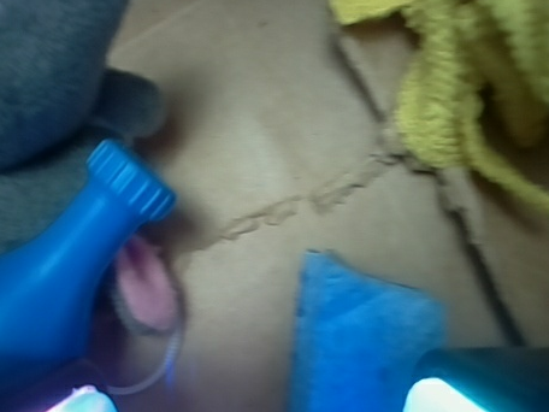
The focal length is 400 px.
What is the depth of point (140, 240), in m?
0.092
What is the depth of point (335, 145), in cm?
10.2
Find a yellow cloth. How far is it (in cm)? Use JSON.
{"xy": [547, 28], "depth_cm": 5.0}
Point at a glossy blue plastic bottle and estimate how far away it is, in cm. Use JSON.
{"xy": [24, 302], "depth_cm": 7.0}
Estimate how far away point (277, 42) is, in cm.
10.6
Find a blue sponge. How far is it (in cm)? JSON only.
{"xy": [365, 329], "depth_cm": 7.7}
